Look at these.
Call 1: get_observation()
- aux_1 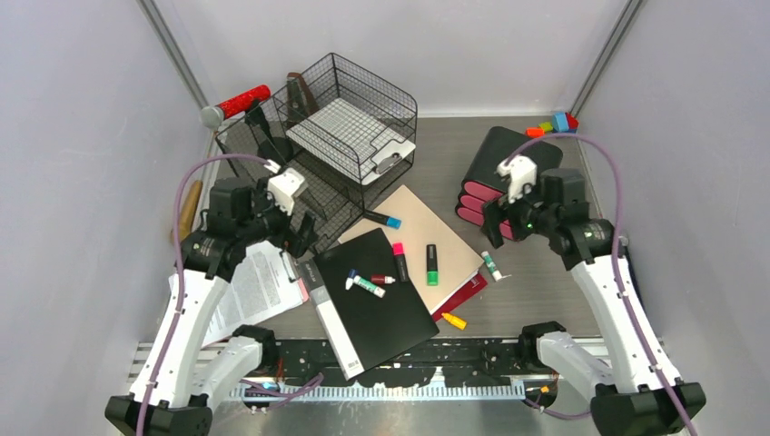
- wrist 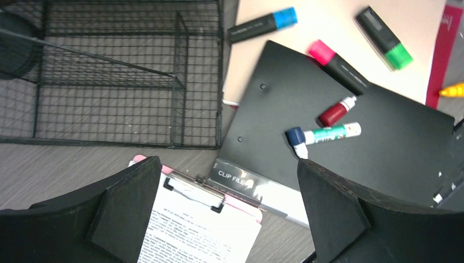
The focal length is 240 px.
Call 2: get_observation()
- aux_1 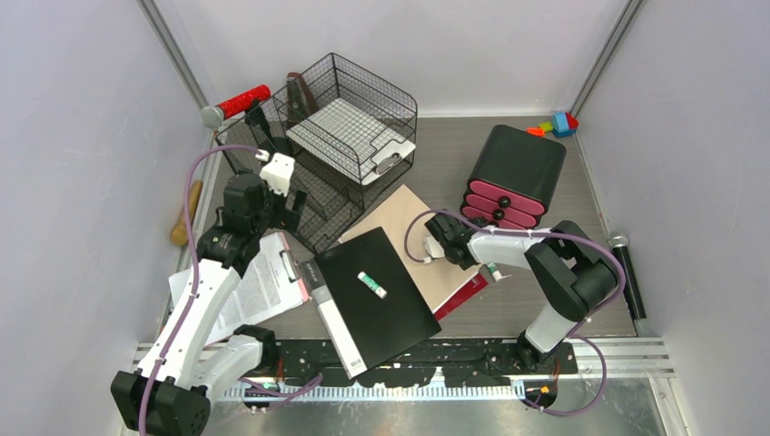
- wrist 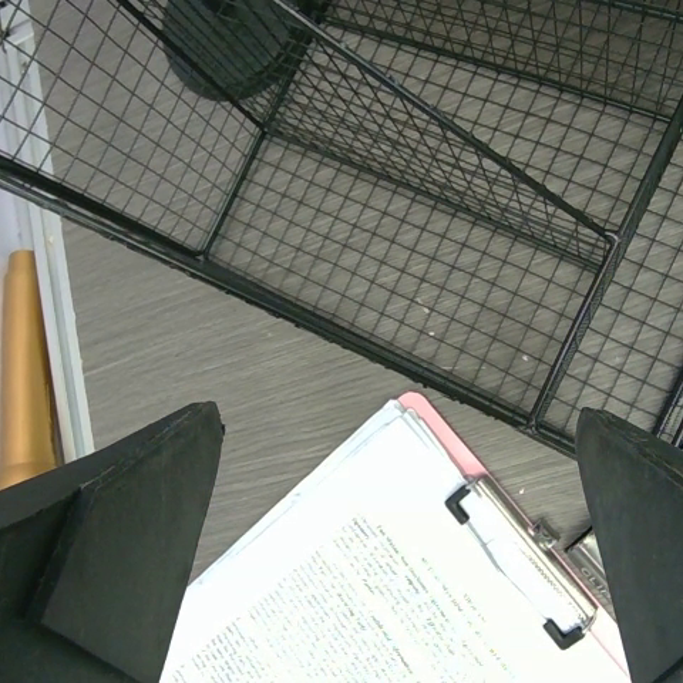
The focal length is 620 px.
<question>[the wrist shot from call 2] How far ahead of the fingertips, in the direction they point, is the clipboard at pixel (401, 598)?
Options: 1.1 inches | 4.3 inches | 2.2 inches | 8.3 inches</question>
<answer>1.1 inches</answer>
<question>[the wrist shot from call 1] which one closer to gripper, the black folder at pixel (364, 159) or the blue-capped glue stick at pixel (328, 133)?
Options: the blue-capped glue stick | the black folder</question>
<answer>the blue-capped glue stick</answer>
